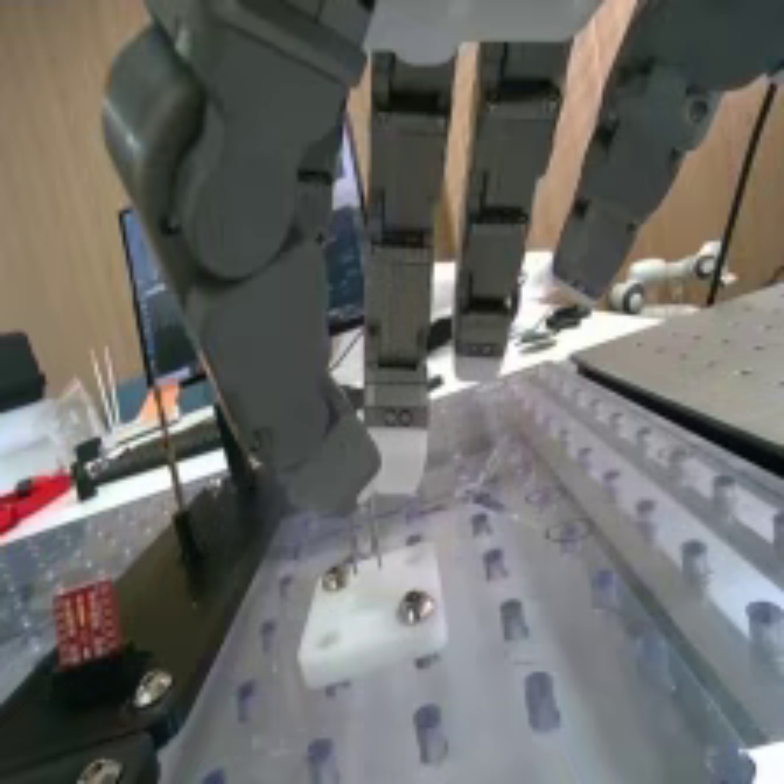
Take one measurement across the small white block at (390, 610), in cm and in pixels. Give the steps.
True size: about 3.9 cm
Opposite edges: (302, 635), (440, 597)
Size in the image = sqrt((440 - 302)^2 + (635 - 597)^2) = 143 px
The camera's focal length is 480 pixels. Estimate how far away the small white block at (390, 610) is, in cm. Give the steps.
Depth = focal length * true size / size in the image = 480 * 3.9 / 143 = 13.1 cm
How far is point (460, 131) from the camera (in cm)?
236.9
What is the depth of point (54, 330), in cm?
271.6
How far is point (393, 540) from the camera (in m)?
0.182
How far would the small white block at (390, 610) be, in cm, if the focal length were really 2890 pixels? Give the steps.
Depth = focal length * true size / size in the image = 2890 * 3.9 / 143 = 78.8 cm
